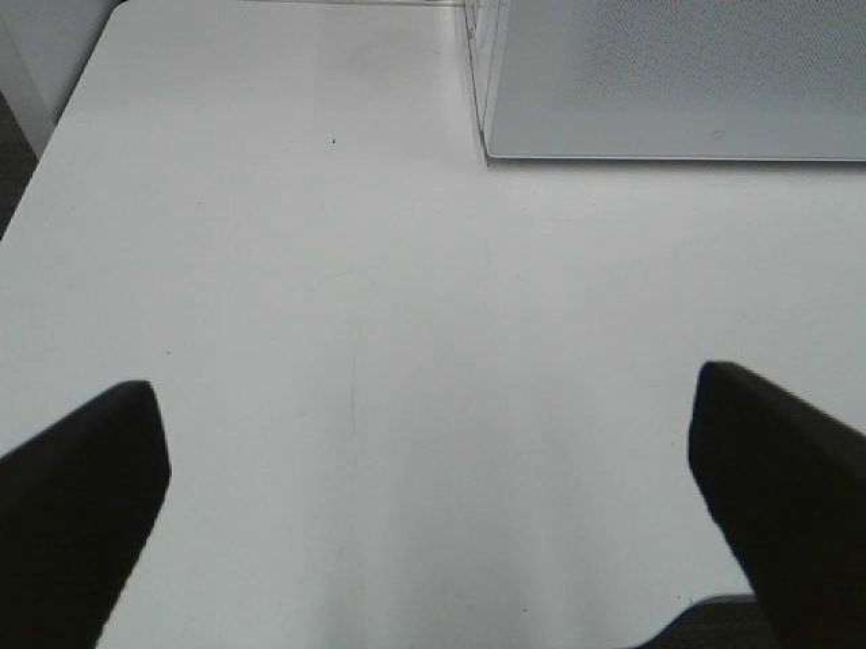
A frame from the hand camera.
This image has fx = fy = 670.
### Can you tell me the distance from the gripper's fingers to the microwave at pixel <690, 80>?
439 mm.

